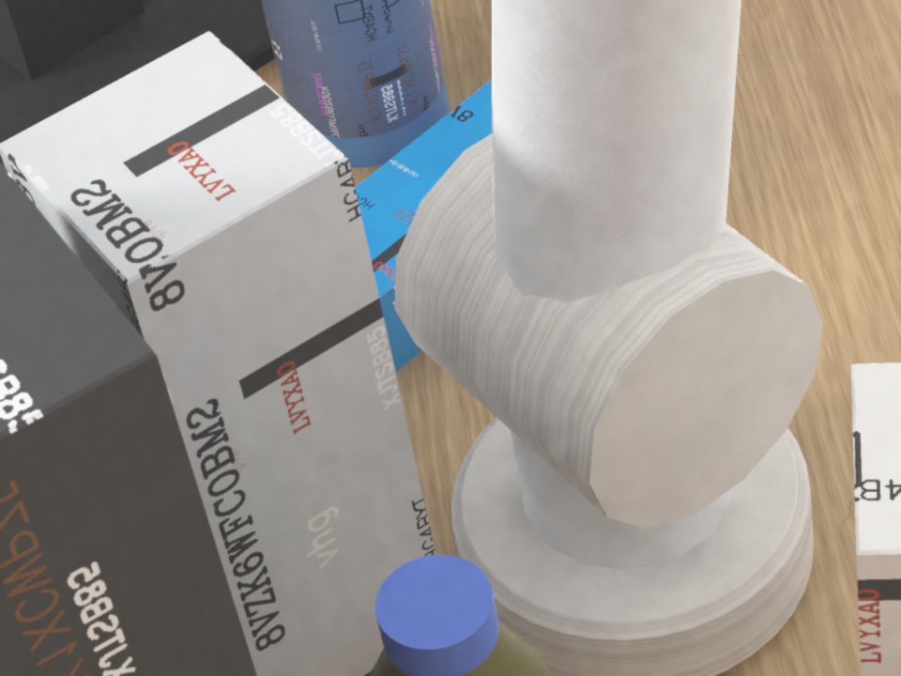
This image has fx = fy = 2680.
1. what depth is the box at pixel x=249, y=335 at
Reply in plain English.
Maybe 71.7 centimetres.
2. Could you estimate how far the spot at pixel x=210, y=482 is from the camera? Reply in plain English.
Maybe 74.0 centimetres.
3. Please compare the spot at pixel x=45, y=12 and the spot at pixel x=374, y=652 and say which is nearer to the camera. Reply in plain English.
I'd say the spot at pixel x=374, y=652.
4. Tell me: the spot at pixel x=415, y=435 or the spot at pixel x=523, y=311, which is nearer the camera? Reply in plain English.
The closer one is the spot at pixel x=523, y=311.
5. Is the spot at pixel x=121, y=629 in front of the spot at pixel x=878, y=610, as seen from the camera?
Yes
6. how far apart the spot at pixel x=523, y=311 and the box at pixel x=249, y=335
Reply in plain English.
7.8 centimetres or so.
